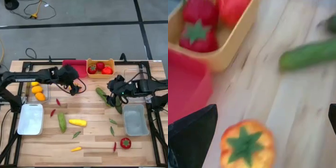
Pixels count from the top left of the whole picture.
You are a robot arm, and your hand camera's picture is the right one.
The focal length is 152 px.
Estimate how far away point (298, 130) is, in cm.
25.1
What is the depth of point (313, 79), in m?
0.289
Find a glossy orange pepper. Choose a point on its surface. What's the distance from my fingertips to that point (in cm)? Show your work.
Where the fingertips would meet: at (273, 112), depth ≈ 11.0 cm
Glossy orange pepper: at (245, 144), depth ≈ 18.3 cm
Forward = object depth − fingertip depth = 18.3 − 11.0 = 7.3 cm
Right of the fingertips ≈ -2.7 cm
Down from the fingertips ≈ 5.2 cm
Distance = √(forward² + right² + down²) = √(7.3² + (-2.7)² + 5.2²) = 9.4 cm
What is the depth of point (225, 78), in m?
0.286
